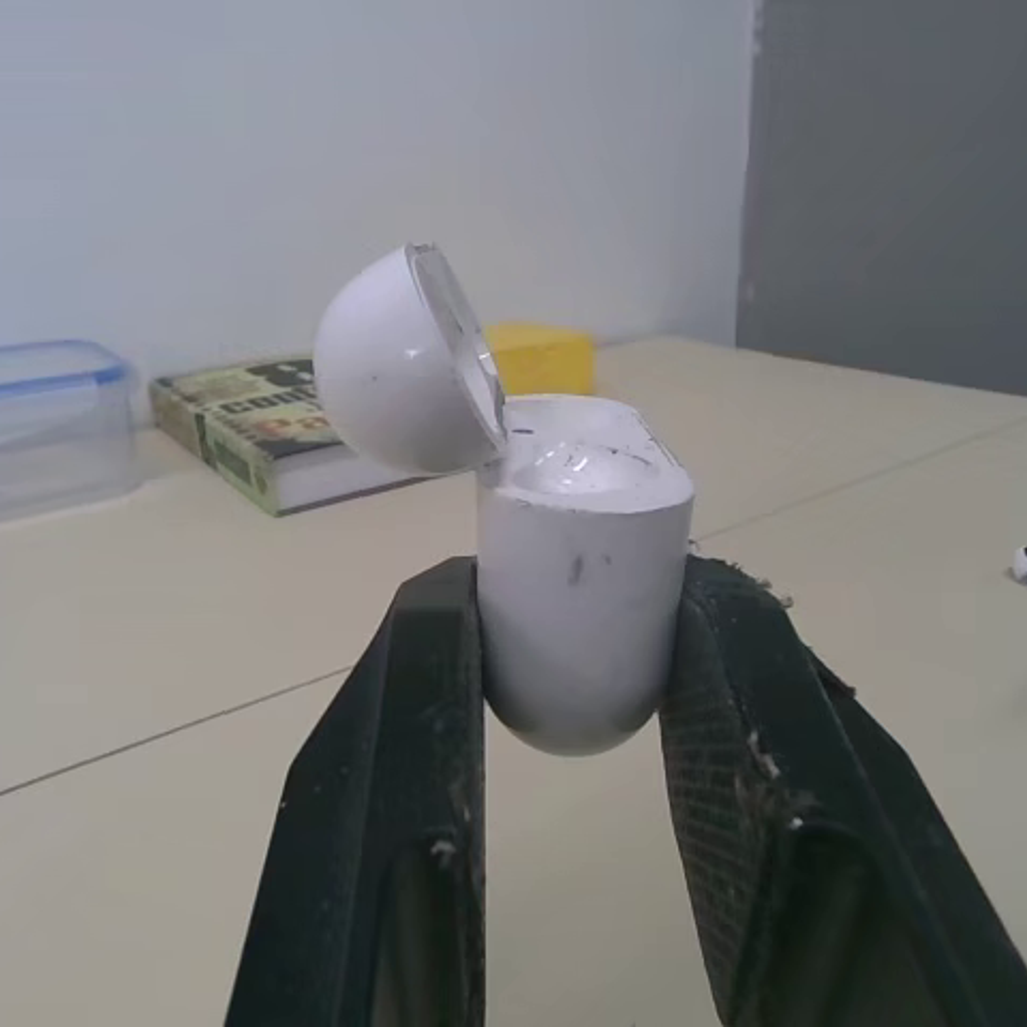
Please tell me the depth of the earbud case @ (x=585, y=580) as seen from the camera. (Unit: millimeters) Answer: The camera is 75 mm from the earbud case @ (x=585, y=580).
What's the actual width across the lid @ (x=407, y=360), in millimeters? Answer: 16 mm wide.
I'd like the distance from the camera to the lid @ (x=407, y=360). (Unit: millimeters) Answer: 71 mm or so.
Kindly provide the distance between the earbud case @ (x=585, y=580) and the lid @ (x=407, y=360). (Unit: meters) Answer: About 0.025 m, straight-line.
